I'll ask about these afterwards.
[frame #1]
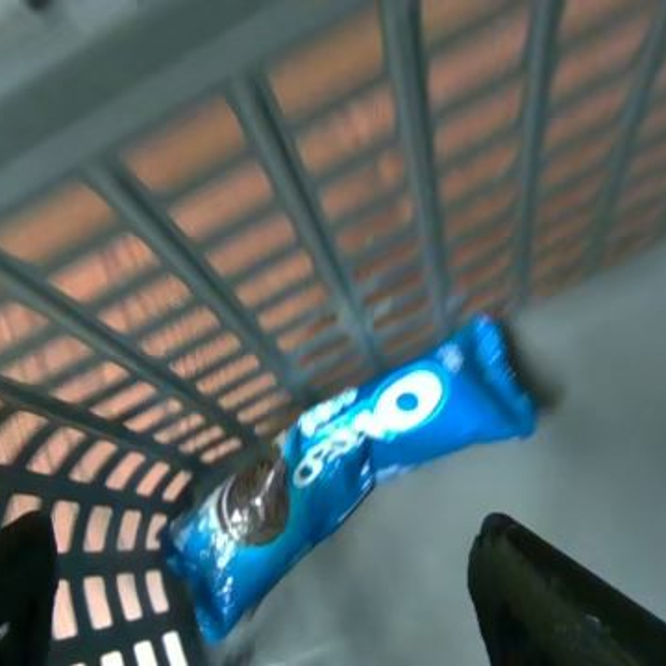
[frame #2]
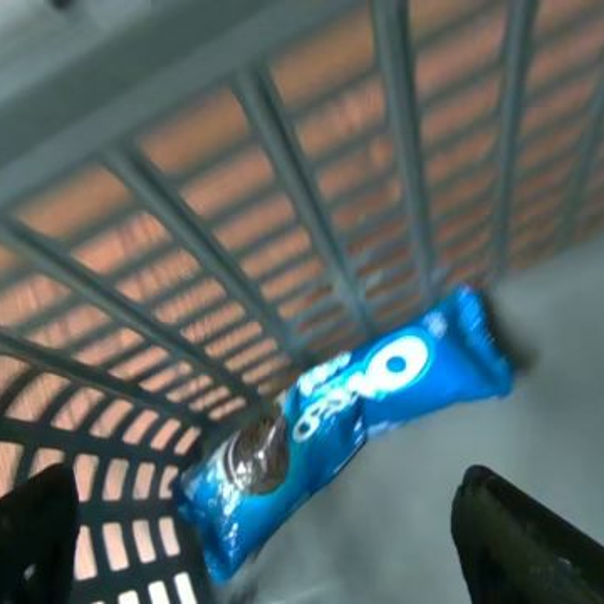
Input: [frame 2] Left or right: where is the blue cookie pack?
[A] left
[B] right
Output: [B]
